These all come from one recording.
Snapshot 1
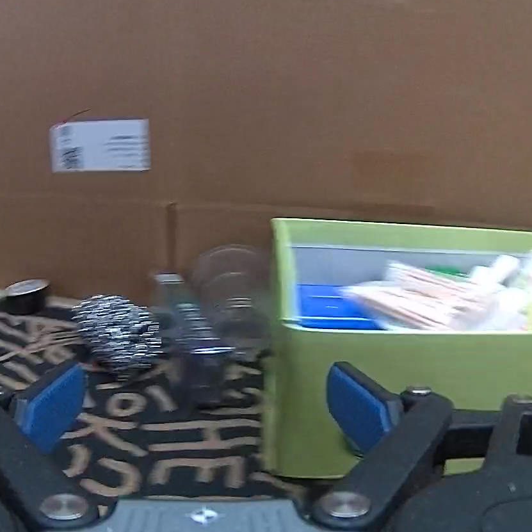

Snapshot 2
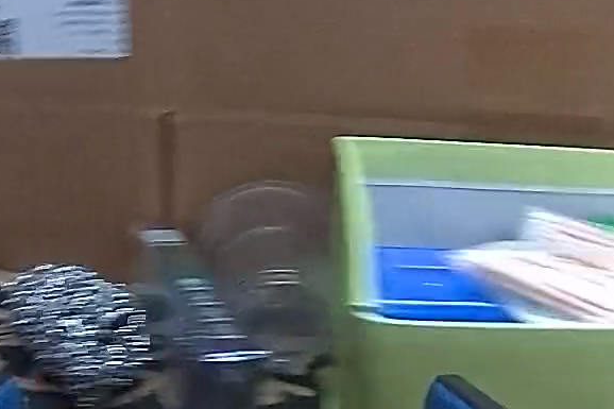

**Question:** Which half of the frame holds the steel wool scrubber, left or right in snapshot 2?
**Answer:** Left.

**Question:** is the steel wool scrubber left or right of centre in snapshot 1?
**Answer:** Left.

